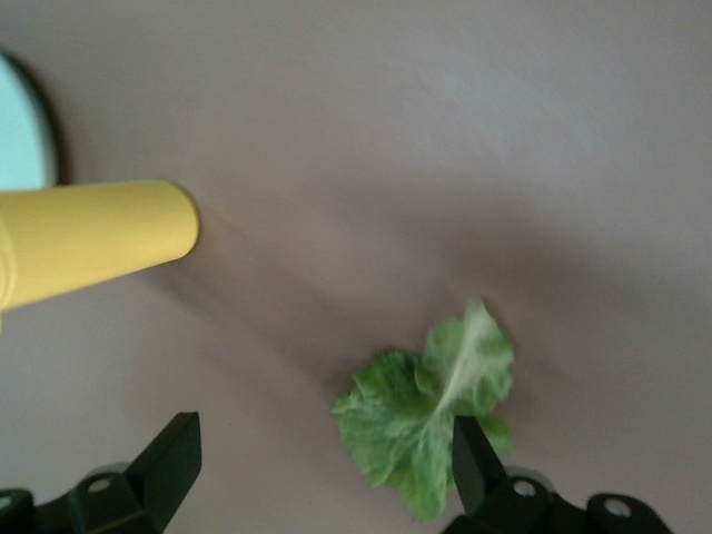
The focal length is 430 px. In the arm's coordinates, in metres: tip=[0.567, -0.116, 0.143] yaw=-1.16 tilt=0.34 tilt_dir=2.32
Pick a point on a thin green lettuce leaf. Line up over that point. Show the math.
Thin green lettuce leaf: pixel (396, 416)
Where the gripper would land: (406, 309)
Offset right in the image ~ -0.002 m
Offset up in the image ~ -0.071 m
Image right, in the arm's axes = (cos(yaw), sin(yaw)) = (cos(-1.16), sin(-1.16)) = (0.399, -0.917)
Image up, in the arm's axes = (-sin(yaw), cos(yaw)) = (0.917, 0.399)
Move = offset right * image right + offset up * image up = -0.002 * (0.399, -0.917) + (-0.071) * (0.917, 0.399) = (-0.066, -0.026) m
Target = tip + move = (0.567, -0.116) + (-0.066, -0.026) = (0.501, -0.142) m
Distance to move = sqrt((-0.066)**2 + (-0.026)**2) = 0.071 m
Already lined up (within 0.02 m)? 0.071 >= 0.02, so no
